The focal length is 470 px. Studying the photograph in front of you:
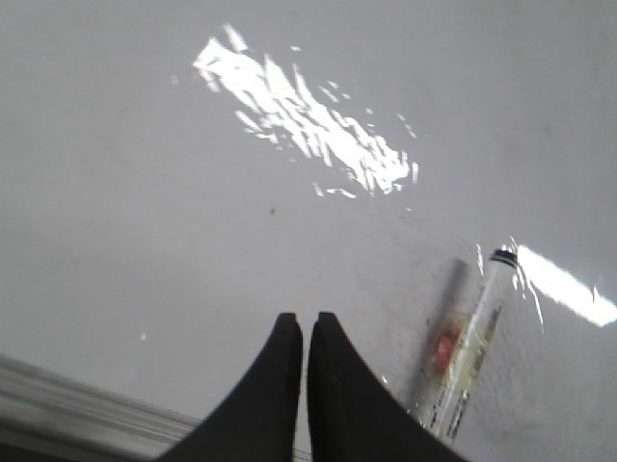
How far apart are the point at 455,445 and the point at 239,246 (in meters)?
0.181

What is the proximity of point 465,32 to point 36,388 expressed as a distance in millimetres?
289

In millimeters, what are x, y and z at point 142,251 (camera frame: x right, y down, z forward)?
(-69, 17, 197)

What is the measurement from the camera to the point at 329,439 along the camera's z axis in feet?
0.227

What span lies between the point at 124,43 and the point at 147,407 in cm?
14.8

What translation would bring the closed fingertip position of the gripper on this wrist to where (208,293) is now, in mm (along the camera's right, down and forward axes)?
(-44, 3, 95)

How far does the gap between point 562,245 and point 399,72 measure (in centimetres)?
18.3

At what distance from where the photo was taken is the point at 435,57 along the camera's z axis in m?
0.283

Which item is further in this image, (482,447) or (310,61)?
(482,447)

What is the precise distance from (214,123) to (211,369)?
109 mm

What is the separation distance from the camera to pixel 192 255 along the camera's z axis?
20.8cm

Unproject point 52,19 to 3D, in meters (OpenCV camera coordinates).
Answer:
(-0.097, -0.073, 0.182)

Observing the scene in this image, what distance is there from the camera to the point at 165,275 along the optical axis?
7.95 inches

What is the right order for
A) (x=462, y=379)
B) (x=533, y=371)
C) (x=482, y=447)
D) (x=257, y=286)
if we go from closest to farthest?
(x=257, y=286) → (x=462, y=379) → (x=482, y=447) → (x=533, y=371)

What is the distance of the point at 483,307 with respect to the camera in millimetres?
274

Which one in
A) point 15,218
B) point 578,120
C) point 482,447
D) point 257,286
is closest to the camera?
point 15,218

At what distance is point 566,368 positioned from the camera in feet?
1.120

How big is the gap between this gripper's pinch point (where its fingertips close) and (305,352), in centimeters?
8.9

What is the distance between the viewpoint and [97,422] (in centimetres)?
18.3

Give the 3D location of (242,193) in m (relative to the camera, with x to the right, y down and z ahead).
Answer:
(-0.031, -0.008, 0.221)

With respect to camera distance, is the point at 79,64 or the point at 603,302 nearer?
the point at 79,64

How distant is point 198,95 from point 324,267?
103mm

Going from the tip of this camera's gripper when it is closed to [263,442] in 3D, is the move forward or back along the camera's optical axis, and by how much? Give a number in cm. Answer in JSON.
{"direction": "back", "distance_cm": 5.2}

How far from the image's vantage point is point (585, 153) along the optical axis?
361mm

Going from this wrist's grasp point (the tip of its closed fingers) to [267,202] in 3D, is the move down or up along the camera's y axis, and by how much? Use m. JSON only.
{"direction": "up", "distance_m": 0.037}

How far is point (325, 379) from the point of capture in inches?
3.28

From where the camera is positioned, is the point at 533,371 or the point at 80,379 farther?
the point at 533,371
